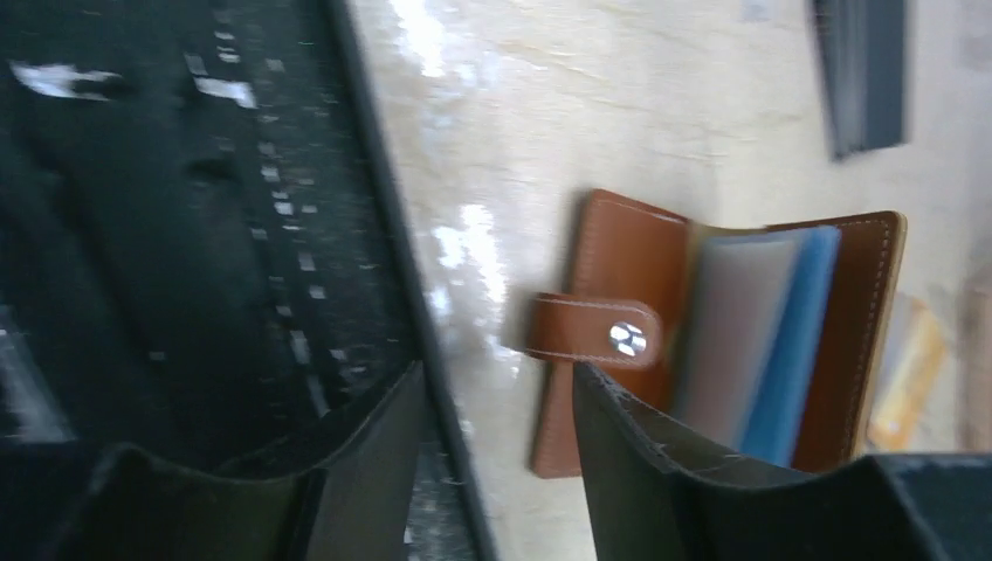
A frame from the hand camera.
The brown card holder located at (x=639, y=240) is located 7.5 cm from the end effector's fingertips.
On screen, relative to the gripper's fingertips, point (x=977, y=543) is lower.
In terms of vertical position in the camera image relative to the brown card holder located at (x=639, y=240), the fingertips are further down.
